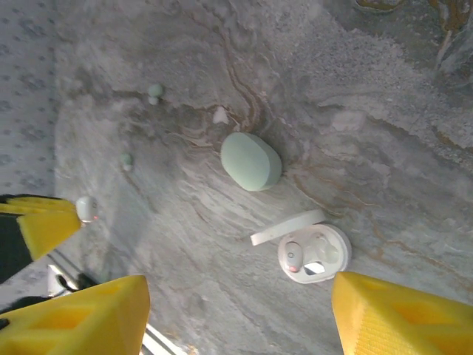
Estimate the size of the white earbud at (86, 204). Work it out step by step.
Physical size ≈ 2.1 cm
Edges: (85, 196), (88, 221)
Apparent size = √((88 − 85)² + (221 − 196)²) = 25 px
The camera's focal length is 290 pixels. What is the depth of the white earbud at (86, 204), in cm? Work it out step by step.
Distance from the camera = focal length × physical size / apparent size = 290 × 2.1 / 25 = 24.4 cm
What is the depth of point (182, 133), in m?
0.343
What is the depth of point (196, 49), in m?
0.321
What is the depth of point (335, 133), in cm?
22.0
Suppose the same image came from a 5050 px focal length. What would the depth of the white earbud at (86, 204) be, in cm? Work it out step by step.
Distance from the camera = focal length × physical size / apparent size = 5050 × 2.1 / 25 = 424.2 cm
